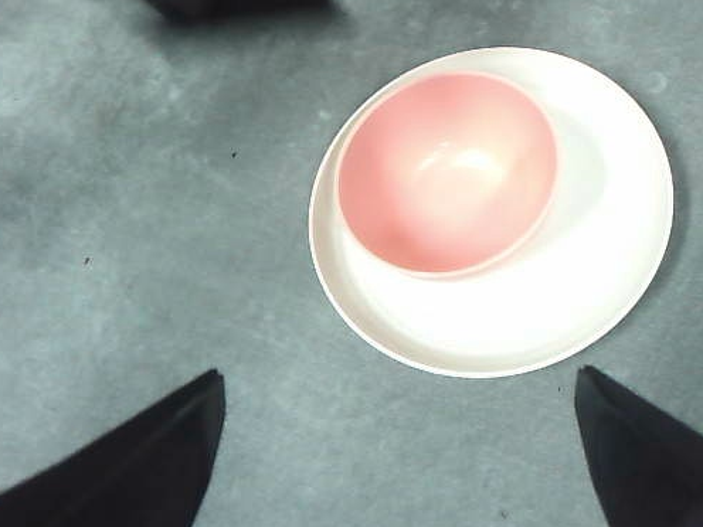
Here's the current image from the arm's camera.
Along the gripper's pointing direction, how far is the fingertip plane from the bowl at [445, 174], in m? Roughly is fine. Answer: 0.28 meters.
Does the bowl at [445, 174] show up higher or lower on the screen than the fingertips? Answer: Higher.
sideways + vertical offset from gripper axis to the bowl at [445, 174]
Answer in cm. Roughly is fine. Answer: 3 centimeters to the right; 4 centimeters down.
